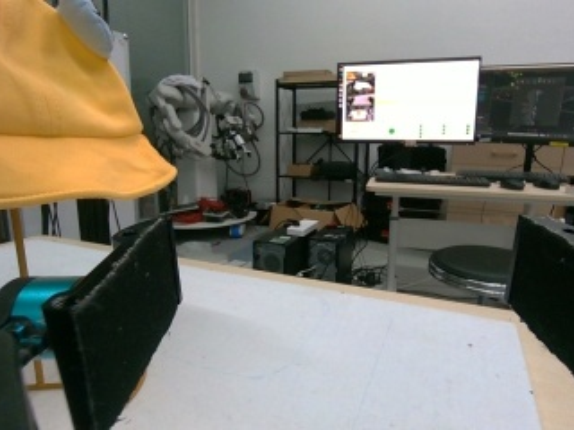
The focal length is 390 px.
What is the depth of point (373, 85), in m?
1.771
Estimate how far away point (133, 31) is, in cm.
306.4
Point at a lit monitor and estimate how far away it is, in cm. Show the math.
Location: (408, 101)
Opposite edges: (338, 100), (476, 100)
Apparent size = 476 - 338 = 138 px
Physical size: about 60.0 cm
Distance from the camera = focal length * physical size / apparent size = 390 * 60.0 / 138 = 169.6 cm
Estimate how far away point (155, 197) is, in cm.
329.4
